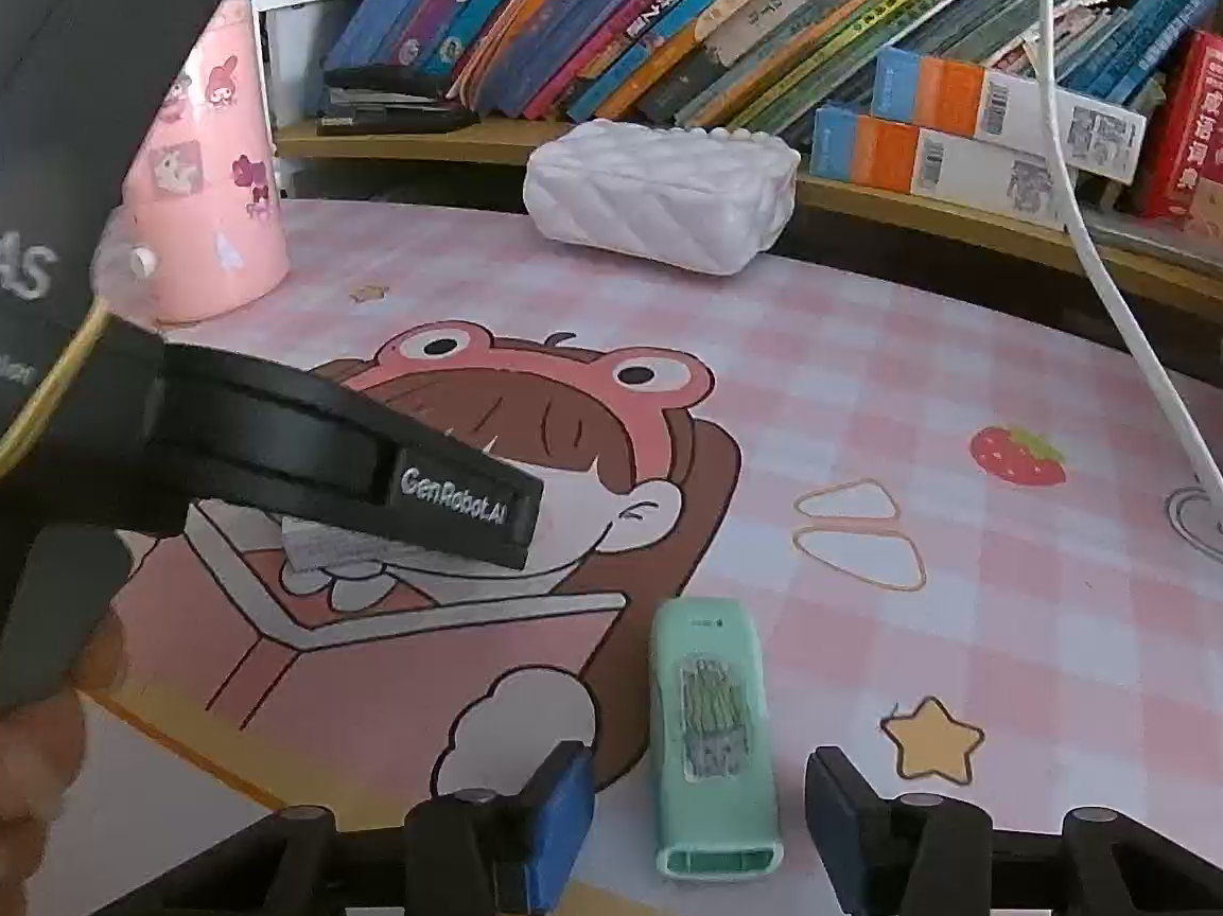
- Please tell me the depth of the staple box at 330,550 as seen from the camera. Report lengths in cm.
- 20.6 cm.
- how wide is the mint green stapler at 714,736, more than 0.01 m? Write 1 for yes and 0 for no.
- 1
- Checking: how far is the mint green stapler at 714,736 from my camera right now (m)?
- 0.137 m.
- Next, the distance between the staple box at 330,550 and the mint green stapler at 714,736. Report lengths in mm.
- 131 mm.
